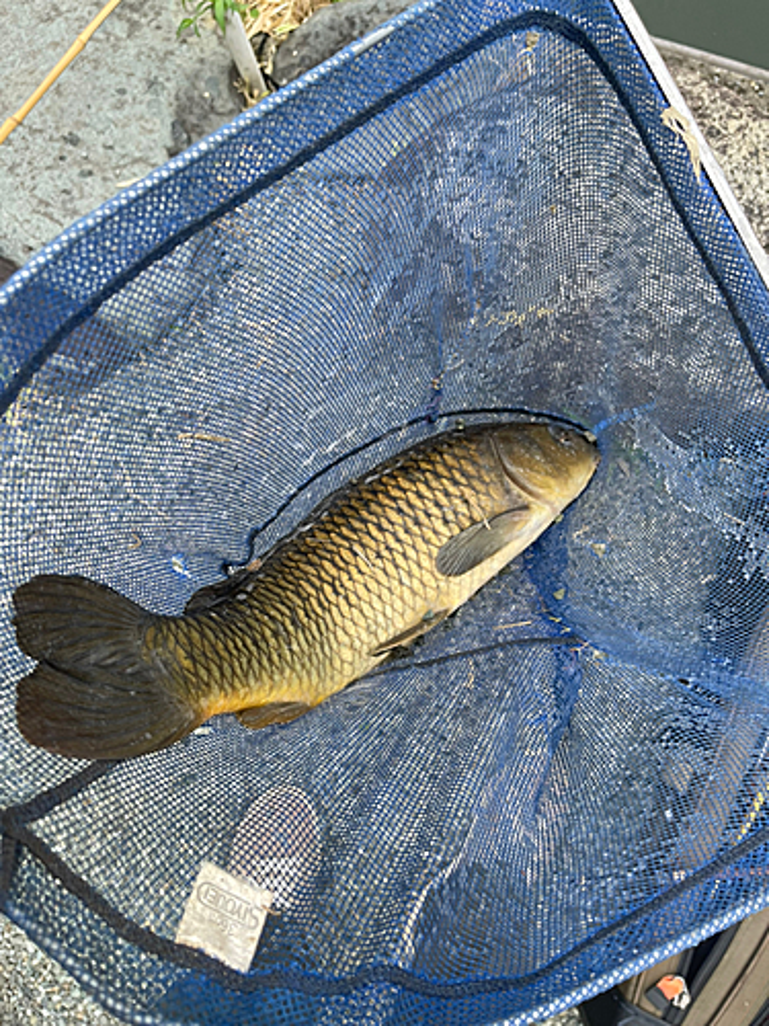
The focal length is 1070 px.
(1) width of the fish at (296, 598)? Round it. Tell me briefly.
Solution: About 11 centimetres, judging by the image.
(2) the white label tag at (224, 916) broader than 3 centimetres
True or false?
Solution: True.
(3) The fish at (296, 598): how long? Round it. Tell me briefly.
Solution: Looks like 47 centimetres.
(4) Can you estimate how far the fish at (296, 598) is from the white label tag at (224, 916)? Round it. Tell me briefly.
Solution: Roughly 22 centimetres.
